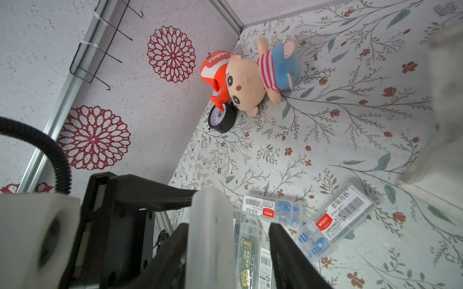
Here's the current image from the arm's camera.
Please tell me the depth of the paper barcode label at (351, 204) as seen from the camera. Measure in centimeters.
22.8 cm.
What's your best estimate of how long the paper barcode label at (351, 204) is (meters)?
0.077 m.
